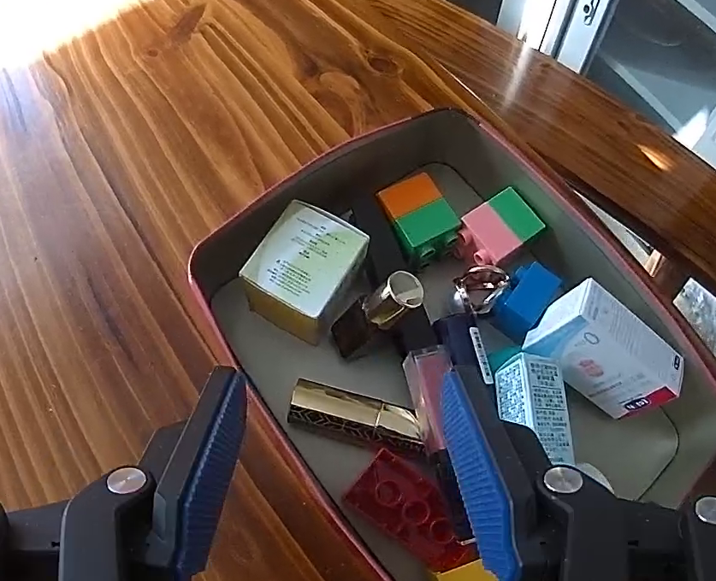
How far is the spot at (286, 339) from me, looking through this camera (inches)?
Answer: 10.9
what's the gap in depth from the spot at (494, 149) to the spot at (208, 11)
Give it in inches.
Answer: 4.4
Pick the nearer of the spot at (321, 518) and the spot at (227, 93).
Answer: spot at (321, 518)
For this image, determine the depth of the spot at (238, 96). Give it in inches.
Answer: 13.6
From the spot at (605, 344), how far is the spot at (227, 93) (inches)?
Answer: 11.5
